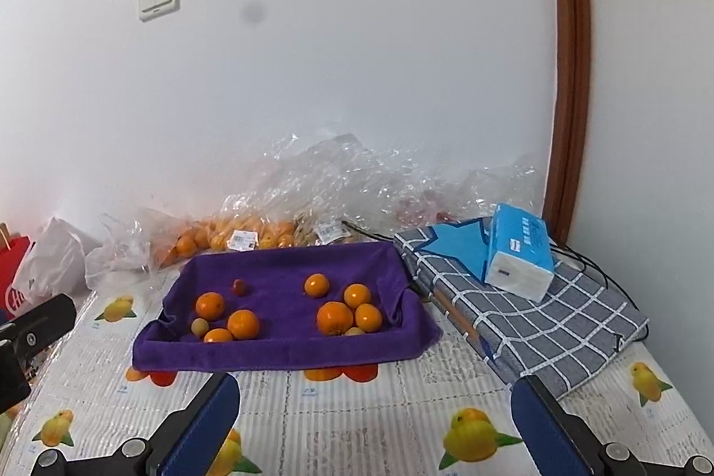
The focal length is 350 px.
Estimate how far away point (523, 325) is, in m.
0.387
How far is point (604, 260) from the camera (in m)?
0.579
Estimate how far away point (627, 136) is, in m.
0.454
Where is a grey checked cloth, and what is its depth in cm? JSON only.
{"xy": [564, 338], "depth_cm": 37.3}
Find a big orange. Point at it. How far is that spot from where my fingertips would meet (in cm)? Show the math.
Where the fingertips would meet: pixel (378, 376), depth ≈ 12.9 cm
Big orange: pixel (333, 317), depth ≈ 38.9 cm
Forward = object depth − fingertip depth = 38.9 − 12.9 = 26.0 cm
Right of the fingertips ≈ -4.9 cm
Down from the fingertips ≈ 0.5 cm
Straight-line distance = √(forward² + right² + down²) = √(26.0² + (-4.9)² + 0.5²) = 26.5 cm
